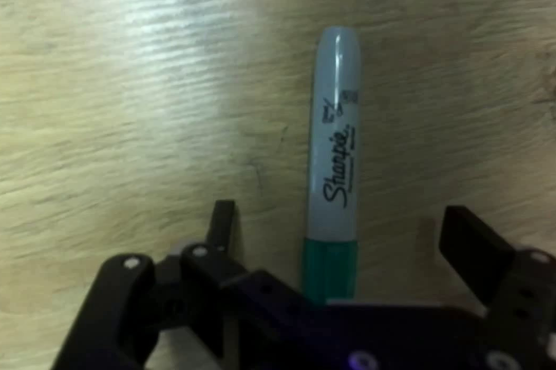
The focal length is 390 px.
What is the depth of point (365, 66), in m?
0.166
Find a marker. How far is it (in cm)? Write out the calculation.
Position in the image: (331, 245)
Edges: (308, 163), (358, 166)
Apparent size = sqrt((358 - 308)**2 + (166 - 163)**2) = 50 px
Physical size ~ 2.0 cm
Distance = focal length * physical size / apparent size = 390 * 2.0 / 50 = 15.6 cm
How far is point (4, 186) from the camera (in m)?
0.157
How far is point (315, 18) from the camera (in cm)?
16.2
